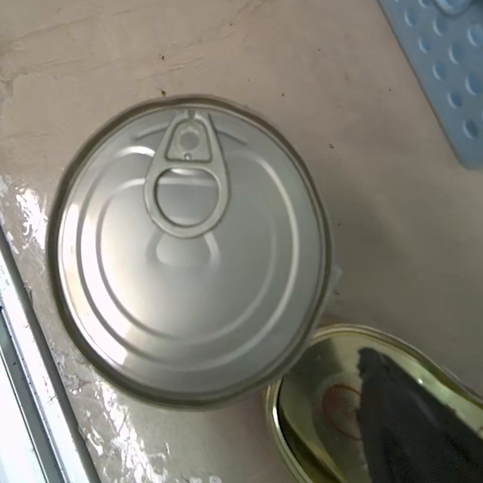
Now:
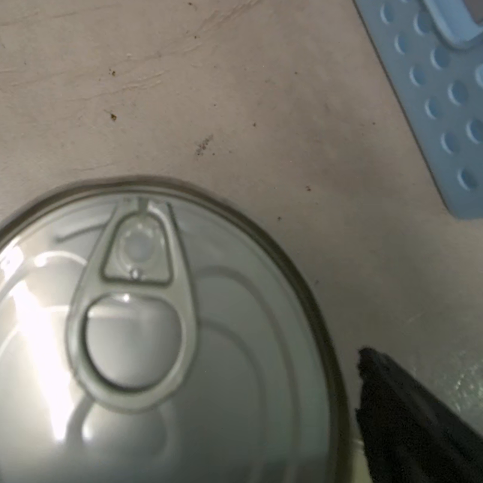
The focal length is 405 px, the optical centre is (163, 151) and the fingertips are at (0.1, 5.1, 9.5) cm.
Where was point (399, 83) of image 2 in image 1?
[411, 52]
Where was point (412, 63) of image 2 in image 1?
[420, 33]
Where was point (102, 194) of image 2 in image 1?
[164, 109]
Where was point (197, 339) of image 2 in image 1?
[229, 193]
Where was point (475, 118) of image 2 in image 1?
[471, 73]
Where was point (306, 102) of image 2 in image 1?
[329, 74]
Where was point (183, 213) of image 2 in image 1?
[219, 119]
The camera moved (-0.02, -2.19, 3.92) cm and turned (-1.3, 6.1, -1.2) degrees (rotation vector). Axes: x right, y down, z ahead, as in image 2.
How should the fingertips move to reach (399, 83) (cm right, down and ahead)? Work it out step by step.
Same point in image 1: (411, 52)
Lens distortion: small
Corrected for the turn = (411, 52) rotated by (1.3, -6.1, 1.2) degrees = (358, 53)
Shift in x = 358 − 399 = -41 px
Pixels from centre = 358 − 163 = 195 px
Depth = (focal length × move right − pixels from centre × move ahead) ÷ shift = (405 × (-0.02) − 195 × 3.92) ÷ (-41) = (-8.1 − 764.4) ÷ (-41) = -772.5 ÷ (-41) = 18.8 cm
Right of the camera ≈ 11.0 cm
Down from the camera ≈ -3.0 cm
Offset = (right, down, depth) − fingertips = (11.0, -3.0, 18.8) − (0.1, 5.1, 9.5) = (10.9, -8.1, 9.3) cm
Between the fingers? no
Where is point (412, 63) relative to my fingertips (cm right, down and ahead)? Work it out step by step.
Same point in image 1: (420, 33)
Lens distortion: small
Corrected for the turn = (420, 33) rotated by (1.3, -6.1, 1.2) degrees = (367, 35)
Shift in x = 367 − 412 = -45 px
Pixels from centre = 367 − 163 = 204 px
Depth = (focal length × move right − pixels from centre × move ahead) ÷ shift = (405 × (-0.02) − 204 × 3.92) ÷ (-45) = (-8.1 − 799.68) ÷ (-45) = -807.78 ÷ (-45) = 18.0 cm
Right of the camera ≈ 11.1 cm
Down from the camera ≈ -3.6 cm
Offset = (right, down, depth) − fingertips = (11.1, -3.6, 18.0) − (0.1, 5.1, 9.5) = (11.0, -8.7, 8.5) cm
Between the fingers? no
